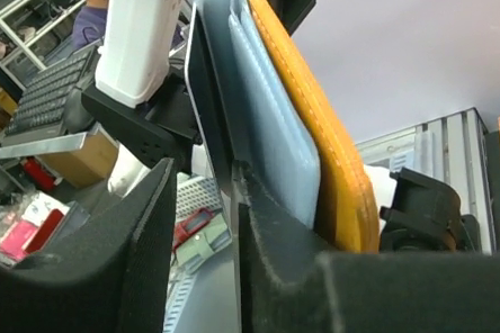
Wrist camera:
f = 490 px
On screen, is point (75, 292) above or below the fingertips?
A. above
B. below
B
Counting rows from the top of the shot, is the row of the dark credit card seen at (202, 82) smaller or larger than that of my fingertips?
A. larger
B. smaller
B
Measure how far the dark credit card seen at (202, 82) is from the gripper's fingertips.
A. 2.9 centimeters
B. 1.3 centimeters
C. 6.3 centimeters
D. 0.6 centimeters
A
